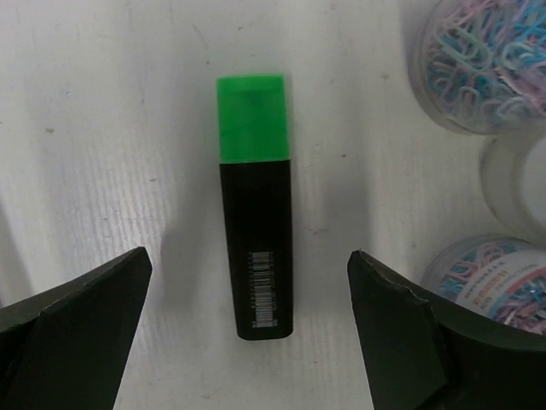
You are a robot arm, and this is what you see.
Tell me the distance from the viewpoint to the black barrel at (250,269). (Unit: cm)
15.2 cm

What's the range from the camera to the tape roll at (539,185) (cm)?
16.8 cm

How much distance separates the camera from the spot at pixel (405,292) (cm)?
9.9 cm

